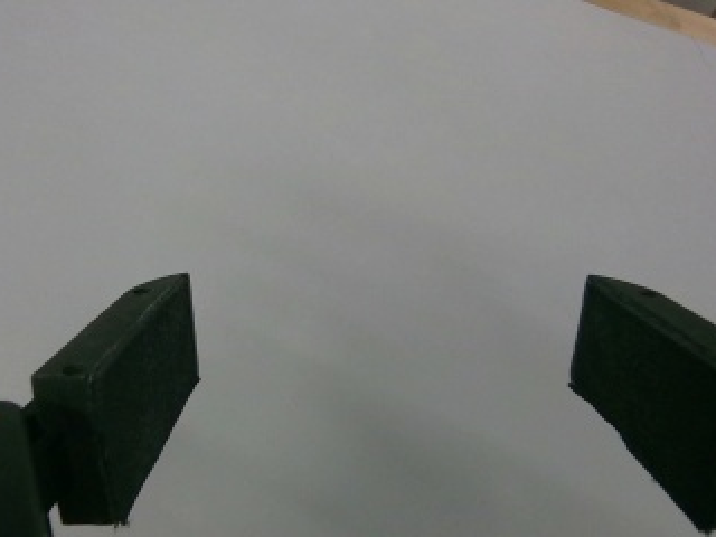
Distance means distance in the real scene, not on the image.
Input: How far does pixel <428, 245> sit from pixel <531, 334>? No need to be exact. Tell me briefly.
Output: Roughly 5 cm.
Input: Work out how far pixel <222, 493> is from the camera's viewpoint. No need to be exact. Tell me briefly.
Output: Looks like 12 cm.
Input: What's the depth to pixel <531, 334>? No need to be exact. Tell me briefly.
Output: The camera is 17 cm from pixel <531, 334>.
Input: How far back from the lens is pixel <428, 245>? No need to be exact. Tell me briefly.
Output: Depth: 18 cm.
